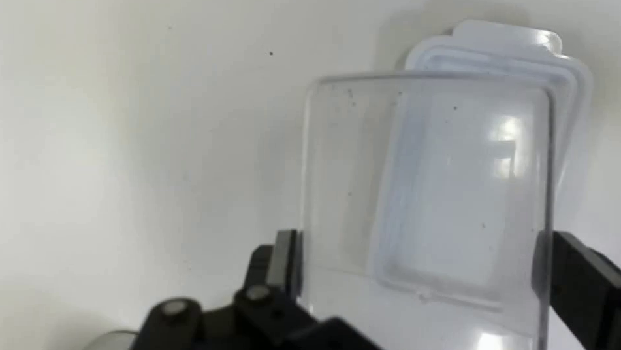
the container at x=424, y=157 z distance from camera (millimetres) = 234
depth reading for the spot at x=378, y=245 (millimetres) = 238
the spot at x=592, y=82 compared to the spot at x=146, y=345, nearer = spot at x=146, y=345
